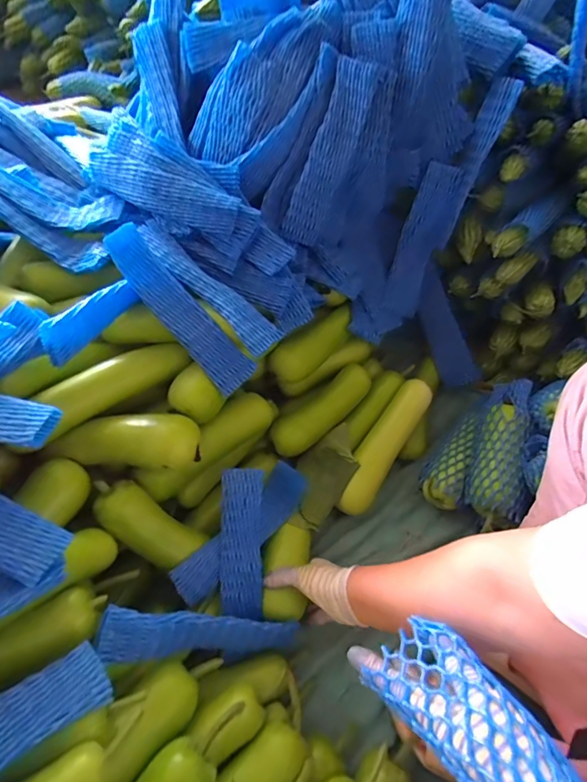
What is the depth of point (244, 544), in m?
0.554
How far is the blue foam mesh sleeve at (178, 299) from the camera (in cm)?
53.6
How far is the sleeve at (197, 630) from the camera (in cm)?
50.3
